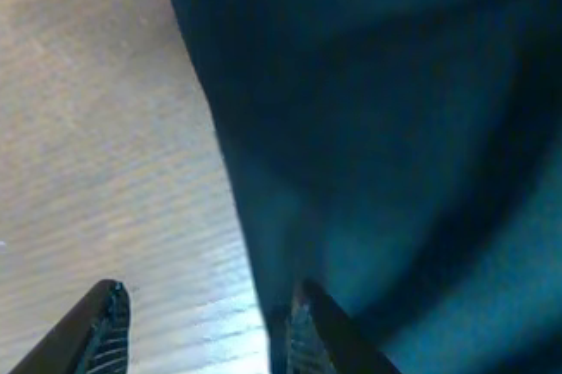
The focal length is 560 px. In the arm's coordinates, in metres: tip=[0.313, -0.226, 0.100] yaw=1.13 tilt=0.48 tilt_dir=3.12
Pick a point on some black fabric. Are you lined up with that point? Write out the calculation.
Black fabric: pixel (468, 56)
Where the gripper would land: (259, 201)
Offset right in the picture ≈ 0.067 m
Offset up in the picture ≈ 0.050 m
Picture right, in the arm's axes = (cos(yaw), sin(yaw)) = (cos(1.13), sin(1.13)) = (0.427, 0.904)
Picture up, in the arm's axes = (-sin(yaw), cos(yaw)) = (-0.904, 0.427)
Move = offset right × picture right + offset up × picture up = 0.067 × (0.427, 0.904) + 0.050 × (-0.904, 0.427) = (-0.017, 0.082) m
Goal = tip + move = (0.313, -0.226) + (-0.017, 0.082) = (0.296, -0.144) m
Distance to move = √((-0.017)² + 0.082²) = 0.084 m
Lined up (within 0.02 m)? 0.084 ≥ 0.02, so no
